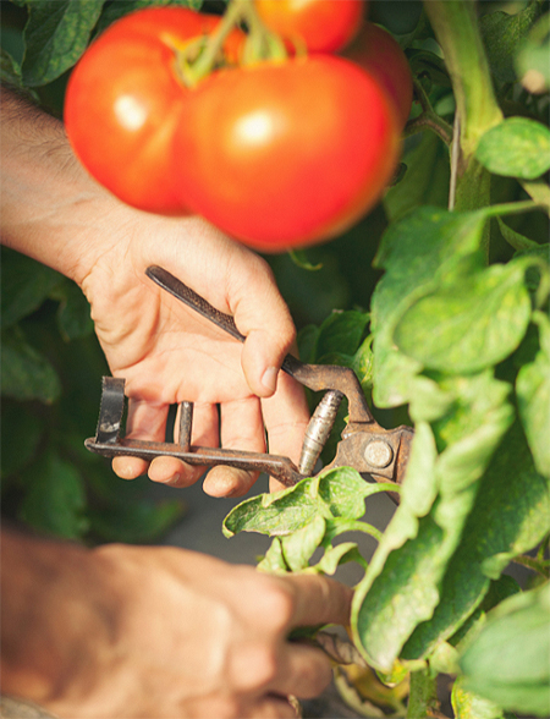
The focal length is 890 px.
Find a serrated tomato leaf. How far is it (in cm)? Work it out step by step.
Position in the image: (410, 283)
Opposite edges: (373, 398), (441, 209)
Size in pixels = sqrt((441 - 373)**2 + (398 - 209)**2) = 201 px
True size ~ 8.4 cm
Depth = focal length * true size / size in pixels = 890 * 8.4 / 201 = 37.2 cm
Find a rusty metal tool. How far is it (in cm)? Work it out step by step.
Position in the image: (318, 378)
Opposite edges: (103, 388), (411, 442)
Size in pixels = sqrt((411 - 103)**2 + (442 - 388)**2) = 313 px
True size ~ 17.9 cm
Depth = focal length * true size / size in pixels = 890 * 17.9 / 313 = 50.9 cm
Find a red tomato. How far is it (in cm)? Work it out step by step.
Position in the image: (287, 151)
Opposite edges: (180, 175), (395, 124)
Size in pixels = sqrt((395 - 180)**2 + (175 - 124)**2) = 221 px
True size ~ 7.6 cm
Depth = focal length * true size / size in pixels = 890 * 7.6 / 221 = 30.6 cm
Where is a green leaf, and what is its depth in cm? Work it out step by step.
Position in the image: (443, 526)
Opposite edges: (369, 660), (489, 372)
Size in pixels = sqrt((489 - 369)**2 + (660 - 372)**2) = 312 px
True size ~ 13.0 cm
Depth = focal length * true size / size in pixels = 890 * 13.0 / 312 = 37.1 cm
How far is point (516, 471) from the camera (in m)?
0.403
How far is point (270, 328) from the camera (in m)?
0.538
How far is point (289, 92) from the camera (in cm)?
30.4
